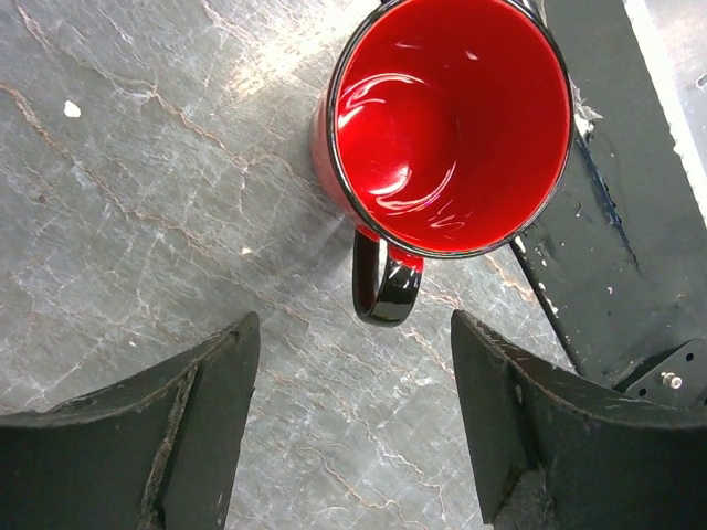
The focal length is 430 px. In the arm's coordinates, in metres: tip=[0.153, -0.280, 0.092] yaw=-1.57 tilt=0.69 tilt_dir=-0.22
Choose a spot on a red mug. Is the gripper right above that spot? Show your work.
Red mug: pixel (443, 126)
Spot straight below the gripper: (328, 273)
Gap right in the picture ≈ 0.057 m
Gap up in the picture ≈ 0.074 m
Picture right, in the arm's axes = (cos(yaw), sin(yaw)) = (cos(-1.57), sin(-1.57)) = (0.001, -1.000)
Picture up, in the arm's axes = (-sin(yaw), cos(yaw)) = (1.000, 0.001)
Move = gap right × picture right + gap up × picture up = 0.057 × (0.001, -1.000) + 0.074 × (1.000, 0.001) = (0.074, -0.057) m
New position = tip + move = (0.153, -0.280) + (0.074, -0.057) = (0.227, -0.337) m
Distance to move = √(0.074² + (-0.057)²) = 0.093 m
Lined up (within 0.02 m)? 0.093 ≥ 0.02, so no
